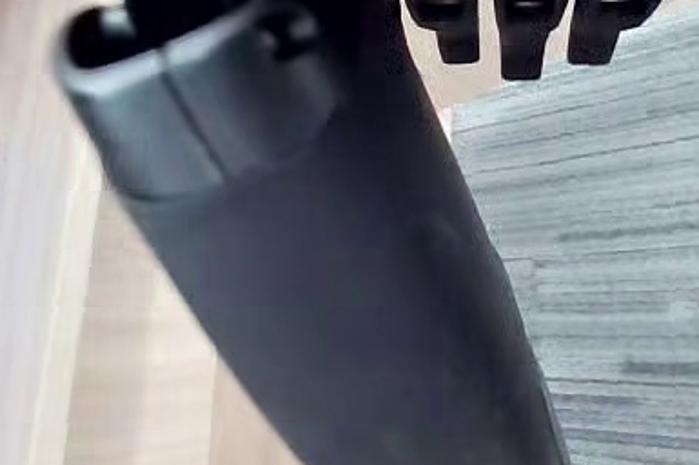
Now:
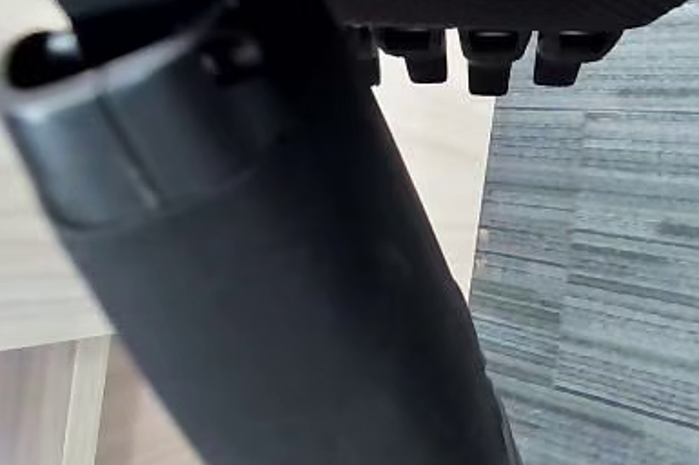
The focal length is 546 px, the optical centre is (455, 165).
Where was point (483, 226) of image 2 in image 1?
hidden
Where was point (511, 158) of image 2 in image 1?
hidden
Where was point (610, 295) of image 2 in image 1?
[591, 446]
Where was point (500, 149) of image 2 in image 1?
hidden
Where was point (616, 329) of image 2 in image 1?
out of view
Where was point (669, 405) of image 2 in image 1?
out of view
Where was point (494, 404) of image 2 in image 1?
on the gripper
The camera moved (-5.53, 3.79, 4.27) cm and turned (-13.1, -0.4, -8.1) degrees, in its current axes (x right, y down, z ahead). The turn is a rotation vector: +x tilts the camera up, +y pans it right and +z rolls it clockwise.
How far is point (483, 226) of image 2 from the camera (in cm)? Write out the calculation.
Same point in image 1: hidden, so can't triangulate
Estimated depth ~ 69.1 cm
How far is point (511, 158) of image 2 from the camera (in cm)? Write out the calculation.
Same point in image 1: hidden, so can't triangulate
Estimated depth ~ 68.2 cm
